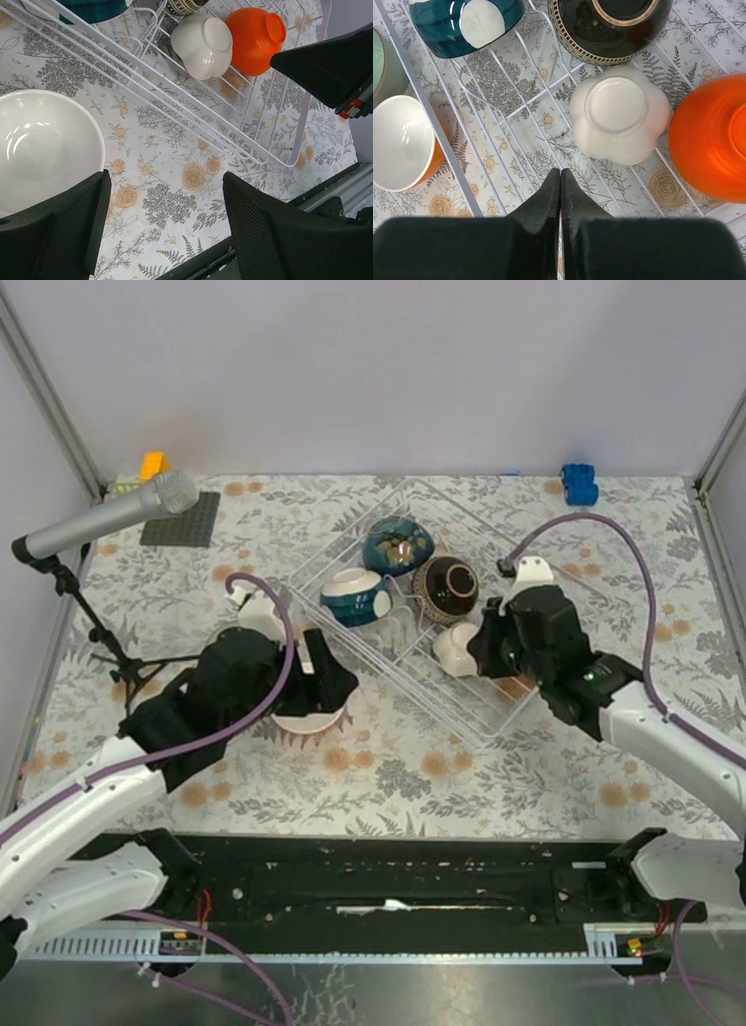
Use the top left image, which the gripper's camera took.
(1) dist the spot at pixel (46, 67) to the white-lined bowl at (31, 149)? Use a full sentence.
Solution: The vector from the spot at pixel (46, 67) to the white-lined bowl at (31, 149) has a length of 9.5 cm.
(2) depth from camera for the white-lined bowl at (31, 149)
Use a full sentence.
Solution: The estimated depth of the white-lined bowl at (31, 149) from the camera is 25.6 cm.
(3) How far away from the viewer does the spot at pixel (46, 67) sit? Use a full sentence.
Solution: In this image, the depth of the spot at pixel (46, 67) is roughly 27.7 cm.
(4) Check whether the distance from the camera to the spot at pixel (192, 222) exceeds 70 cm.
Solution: no
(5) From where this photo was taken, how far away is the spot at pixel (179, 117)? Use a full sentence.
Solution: The depth at the spot at pixel (179, 117) is 37.1 cm.
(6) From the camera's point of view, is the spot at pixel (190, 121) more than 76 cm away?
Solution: no
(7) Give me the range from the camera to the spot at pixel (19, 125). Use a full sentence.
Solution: The spot at pixel (19, 125) sits 24.5 cm from the camera.
